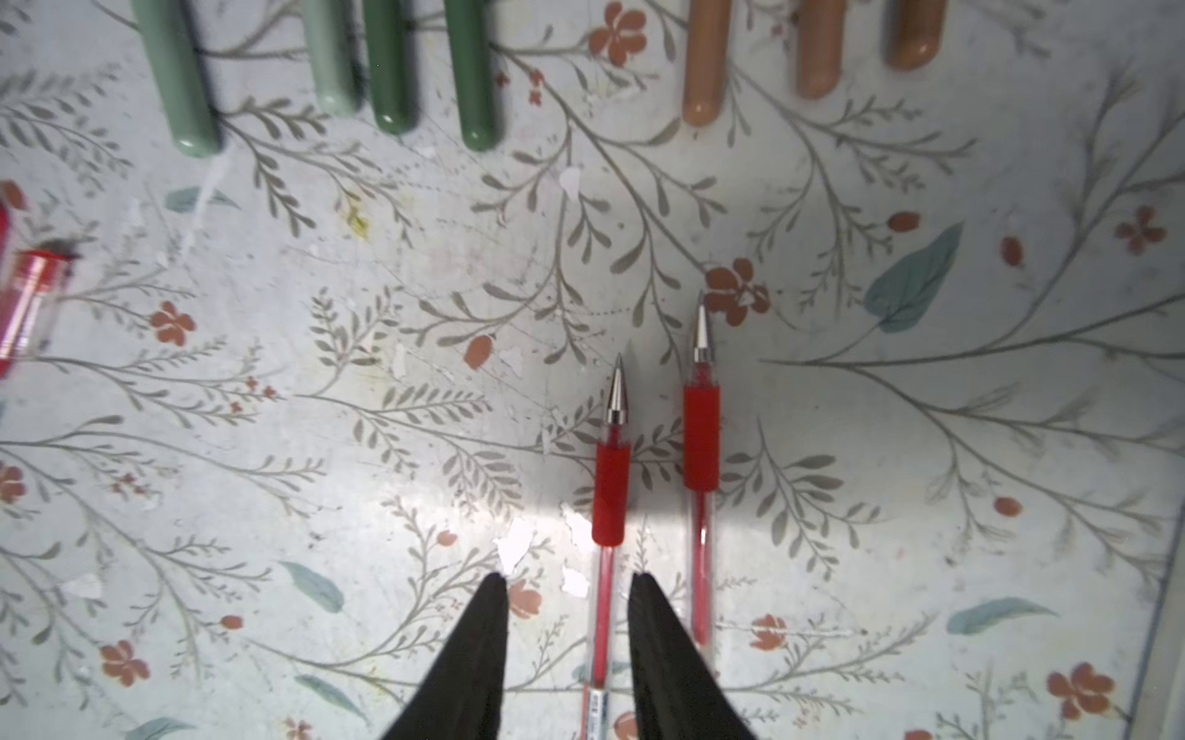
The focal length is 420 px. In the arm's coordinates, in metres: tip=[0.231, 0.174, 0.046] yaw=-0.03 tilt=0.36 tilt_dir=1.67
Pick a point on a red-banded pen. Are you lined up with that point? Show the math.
Red-banded pen: at (608, 487)
Where the gripper would land: (583, 514)
Error right in the picture ~ 0.008 m
Error up in the picture ~ 0.012 m
Picture right, in the arm's axes = (cos(yaw), sin(yaw)) = (cos(-0.03), sin(-0.03)) = (1.000, -0.030)
Picture up, in the arm's axes = (-sin(yaw), cos(yaw)) = (0.030, 1.000)
Move = error right * picture right + error up * picture up = 0.008 * (1.000, -0.030) + 0.012 * (0.030, 1.000) = (0.008, 0.012) m
Target = tip + move = (0.231, 0.174) + (0.008, 0.012) = (0.239, 0.186) m
Length of the move = sqrt(0.008**2 + 0.012**2) = 0.014 m
Lined up (within 0.02 m)? 0.014 < 0.02, so yes
